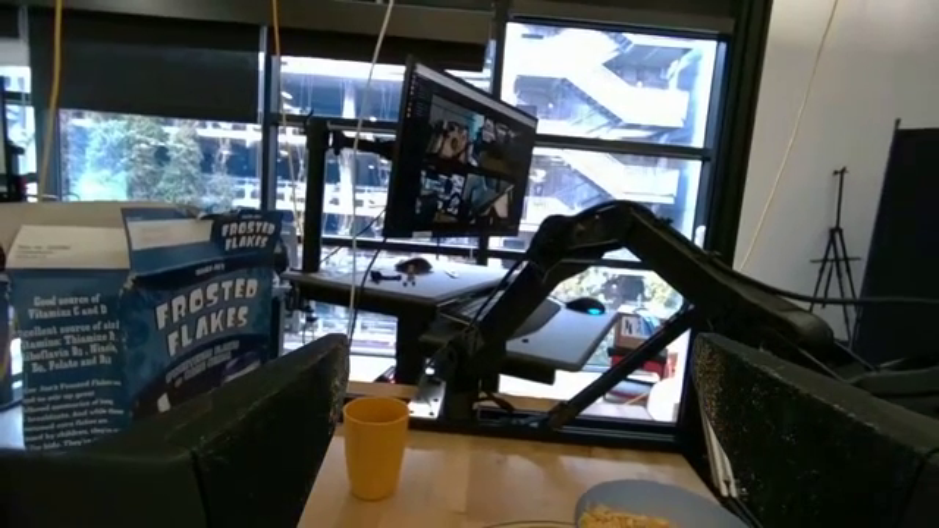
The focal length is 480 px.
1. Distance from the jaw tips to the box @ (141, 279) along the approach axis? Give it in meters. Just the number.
0.196
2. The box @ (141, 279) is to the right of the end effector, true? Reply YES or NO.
NO.
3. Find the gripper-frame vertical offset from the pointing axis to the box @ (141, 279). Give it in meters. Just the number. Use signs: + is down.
0.059
